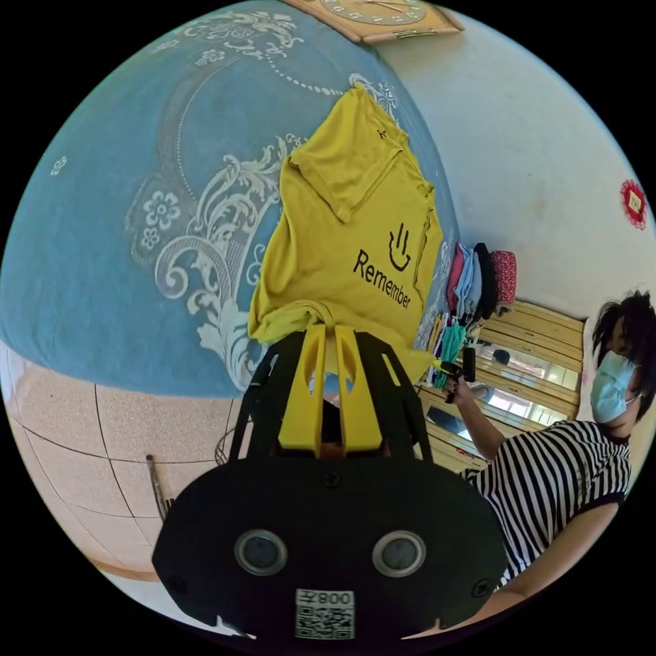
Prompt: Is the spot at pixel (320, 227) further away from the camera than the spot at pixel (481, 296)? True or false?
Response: False.

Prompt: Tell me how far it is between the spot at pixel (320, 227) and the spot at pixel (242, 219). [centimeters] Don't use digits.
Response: Eleven centimetres.

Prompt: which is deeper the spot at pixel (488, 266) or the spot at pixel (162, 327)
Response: The spot at pixel (488, 266).

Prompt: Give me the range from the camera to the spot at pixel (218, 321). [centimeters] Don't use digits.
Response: Twenty centimetres.

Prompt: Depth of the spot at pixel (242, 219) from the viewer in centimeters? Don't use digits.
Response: Eighteen centimetres.

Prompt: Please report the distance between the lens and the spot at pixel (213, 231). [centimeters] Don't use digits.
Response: Sixteen centimetres.

